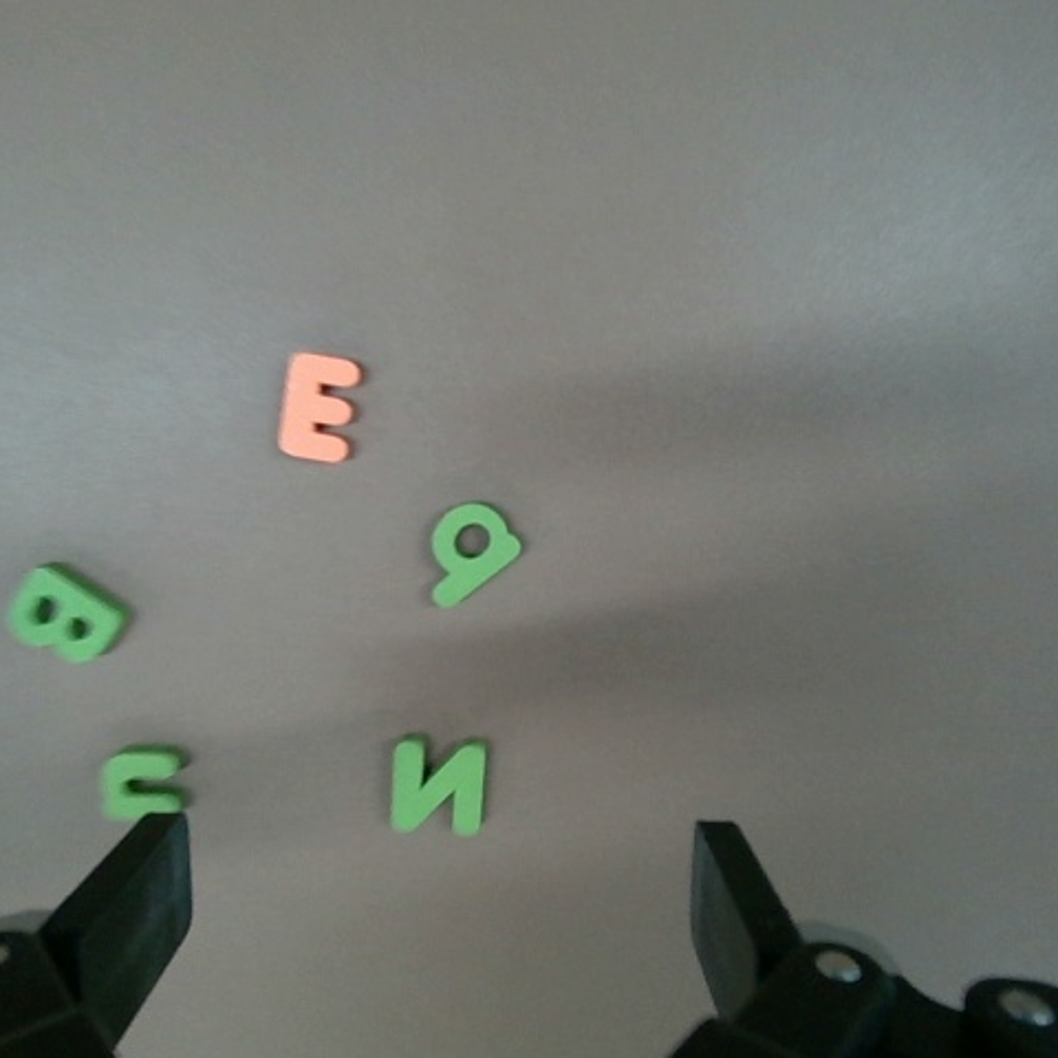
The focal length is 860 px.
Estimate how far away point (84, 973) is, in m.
0.114
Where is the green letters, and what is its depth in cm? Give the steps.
Position in the image: (437, 787)
Endpoints: (391, 783), (484, 789)
Size in pixels = sqrt((484 - 391)^2 + (789 - 783)^2) = 93 px
Physical size: about 3.1 cm
Distance = focal length * physical size / size in pixels = 860 * 3.1 / 93 = 28.7 cm
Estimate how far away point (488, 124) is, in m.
0.255
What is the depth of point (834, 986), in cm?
10.0
